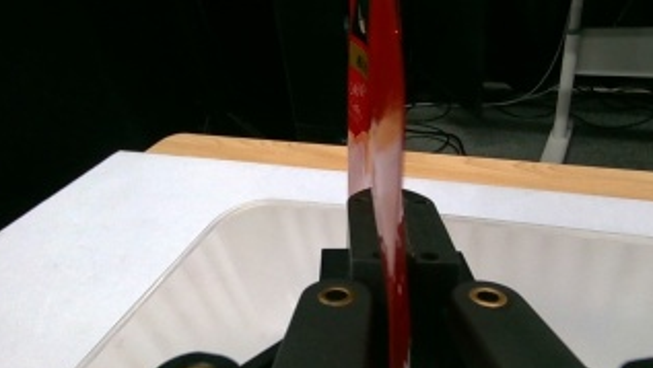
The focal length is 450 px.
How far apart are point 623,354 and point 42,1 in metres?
1.282

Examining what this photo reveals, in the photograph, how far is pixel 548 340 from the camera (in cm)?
5.9

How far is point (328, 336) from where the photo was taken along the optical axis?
63 mm

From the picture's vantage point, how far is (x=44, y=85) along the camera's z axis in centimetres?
109.9

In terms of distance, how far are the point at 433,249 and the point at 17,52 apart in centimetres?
122.9

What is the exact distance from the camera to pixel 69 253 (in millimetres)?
395

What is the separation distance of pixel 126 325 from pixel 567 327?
0.187 meters

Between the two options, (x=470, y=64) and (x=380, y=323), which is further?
(x=470, y=64)

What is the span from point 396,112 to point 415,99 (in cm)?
207.1

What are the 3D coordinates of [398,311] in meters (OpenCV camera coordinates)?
(0.012, 0.022, 0.075)

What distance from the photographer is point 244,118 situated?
1.667 metres

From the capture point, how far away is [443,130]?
1811 mm

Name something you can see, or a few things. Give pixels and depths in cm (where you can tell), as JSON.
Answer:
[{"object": "tub", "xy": [169, 303], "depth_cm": 19.9}, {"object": "thin red packet", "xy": [377, 118]}]

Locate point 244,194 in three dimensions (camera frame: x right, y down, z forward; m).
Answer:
(-0.074, 0.010, 0.413)

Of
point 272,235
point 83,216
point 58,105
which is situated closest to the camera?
point 272,235

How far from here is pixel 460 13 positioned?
157.7 centimetres

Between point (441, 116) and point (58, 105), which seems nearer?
point (58, 105)

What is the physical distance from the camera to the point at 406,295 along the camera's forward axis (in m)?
0.076
